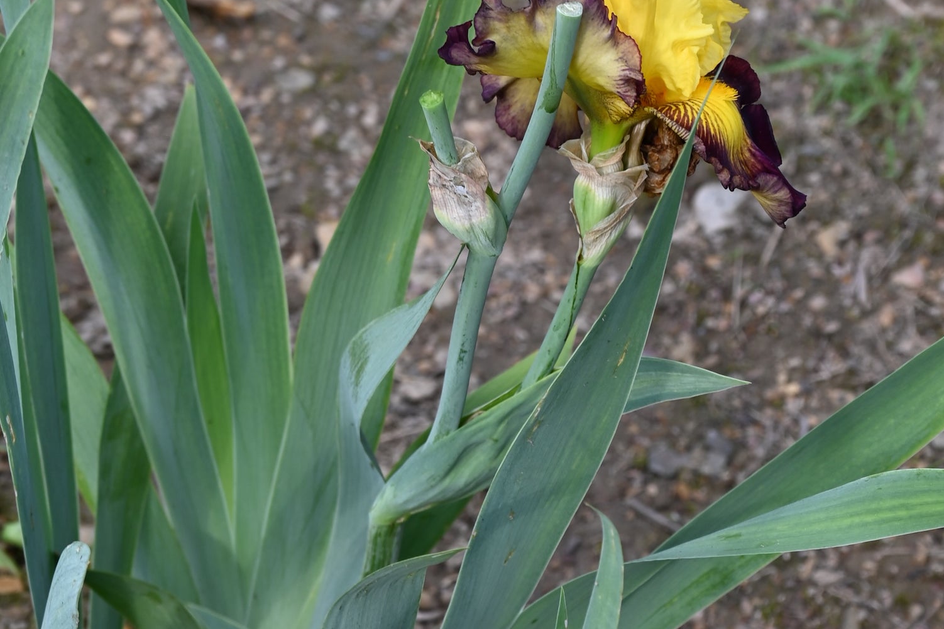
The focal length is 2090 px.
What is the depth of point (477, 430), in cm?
72.1
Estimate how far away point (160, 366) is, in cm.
82.9
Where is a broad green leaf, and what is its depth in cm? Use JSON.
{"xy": [363, 288], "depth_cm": 84.4}
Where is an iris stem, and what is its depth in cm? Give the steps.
Position in the image: (506, 207)
Edges: (432, 438), (560, 2)
Size in the image = sqrt((560 - 432)^2 + (438 - 2)^2) = 454 px
Physical size ≈ 14.9 cm
Distance from the camera = focal length * physical size / size in the image = 2090 * 14.9 / 454 = 68.6 cm
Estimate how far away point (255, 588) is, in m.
0.862
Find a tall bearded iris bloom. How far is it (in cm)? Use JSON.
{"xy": [628, 44], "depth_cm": 65.8}
